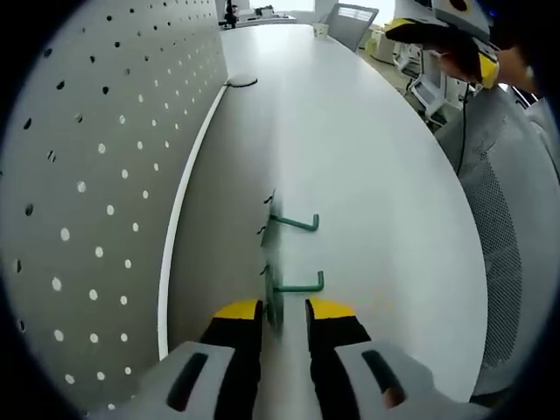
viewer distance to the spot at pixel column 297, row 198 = 16.1 cm
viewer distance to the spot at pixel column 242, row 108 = 22.8 cm
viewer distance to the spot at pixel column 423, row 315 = 10.8 cm
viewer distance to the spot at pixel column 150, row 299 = 10.1 cm
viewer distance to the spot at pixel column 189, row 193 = 16.6 cm
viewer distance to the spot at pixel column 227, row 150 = 19.0 cm
